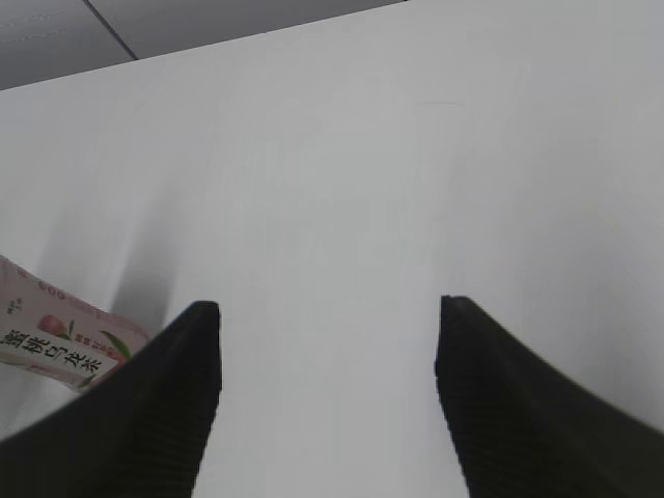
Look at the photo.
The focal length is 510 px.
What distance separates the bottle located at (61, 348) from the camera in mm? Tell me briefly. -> That's 329 mm.
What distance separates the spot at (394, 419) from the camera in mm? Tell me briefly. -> That's 334 mm.
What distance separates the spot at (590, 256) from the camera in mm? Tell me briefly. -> That's 338 mm.
